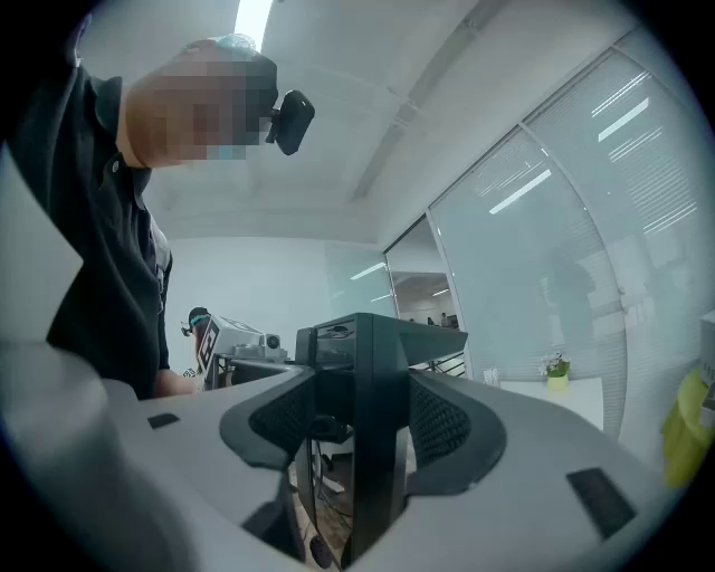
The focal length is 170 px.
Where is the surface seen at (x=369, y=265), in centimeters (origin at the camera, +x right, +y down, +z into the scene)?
(13.9, -23.7, 216.9)

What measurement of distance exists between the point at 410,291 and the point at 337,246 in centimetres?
114.6

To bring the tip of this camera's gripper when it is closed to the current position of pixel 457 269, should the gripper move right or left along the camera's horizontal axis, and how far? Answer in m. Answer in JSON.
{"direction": "right", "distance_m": 0.806}

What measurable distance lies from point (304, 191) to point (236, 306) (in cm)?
188.2

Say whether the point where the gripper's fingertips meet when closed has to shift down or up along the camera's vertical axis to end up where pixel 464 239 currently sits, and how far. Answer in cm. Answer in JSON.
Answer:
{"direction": "up", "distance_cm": 39.8}

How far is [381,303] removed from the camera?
2.048 meters

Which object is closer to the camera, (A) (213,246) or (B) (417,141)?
(B) (417,141)

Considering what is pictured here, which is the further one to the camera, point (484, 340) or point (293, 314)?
point (293, 314)

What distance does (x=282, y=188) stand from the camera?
215.3 centimetres

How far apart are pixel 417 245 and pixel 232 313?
7.443 ft

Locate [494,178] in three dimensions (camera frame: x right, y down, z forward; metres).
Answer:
(0.946, -0.736, 0.871)

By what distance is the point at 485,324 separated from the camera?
102.6cm

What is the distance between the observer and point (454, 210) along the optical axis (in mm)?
1232

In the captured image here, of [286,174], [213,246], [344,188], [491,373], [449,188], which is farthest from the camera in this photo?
[344,188]

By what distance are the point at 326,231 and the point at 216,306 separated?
164.5 centimetres

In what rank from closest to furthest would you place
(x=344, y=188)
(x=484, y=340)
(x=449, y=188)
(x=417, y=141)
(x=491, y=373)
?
(x=491, y=373), (x=484, y=340), (x=449, y=188), (x=417, y=141), (x=344, y=188)

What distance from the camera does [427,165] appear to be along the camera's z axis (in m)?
1.405

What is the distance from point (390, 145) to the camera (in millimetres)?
1803

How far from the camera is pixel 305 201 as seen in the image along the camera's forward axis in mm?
2283

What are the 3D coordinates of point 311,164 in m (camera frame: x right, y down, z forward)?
(-0.619, -1.555, 1.898)

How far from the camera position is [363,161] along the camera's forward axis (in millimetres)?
1885

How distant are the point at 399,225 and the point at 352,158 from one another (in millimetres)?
1067

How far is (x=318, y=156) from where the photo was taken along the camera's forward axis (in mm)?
1814

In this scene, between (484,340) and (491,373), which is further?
(484,340)

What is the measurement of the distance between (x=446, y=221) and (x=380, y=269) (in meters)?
1.061

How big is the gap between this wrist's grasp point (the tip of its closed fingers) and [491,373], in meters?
1.225

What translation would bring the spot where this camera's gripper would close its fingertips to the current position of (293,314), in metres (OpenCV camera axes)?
(-0.685, 0.275, 1.600)
